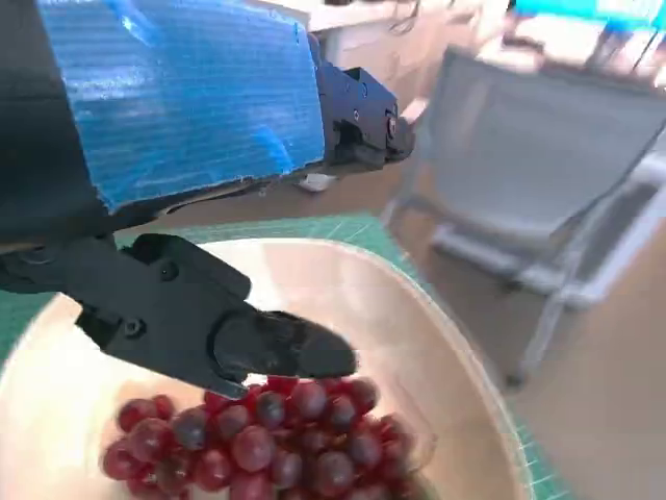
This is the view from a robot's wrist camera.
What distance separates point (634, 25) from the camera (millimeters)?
1045 mm.
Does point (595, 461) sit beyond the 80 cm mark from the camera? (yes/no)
Yes.
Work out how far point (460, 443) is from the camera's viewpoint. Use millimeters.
221 mm.
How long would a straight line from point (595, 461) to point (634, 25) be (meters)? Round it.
1.13 m.
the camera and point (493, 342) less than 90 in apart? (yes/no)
Yes.
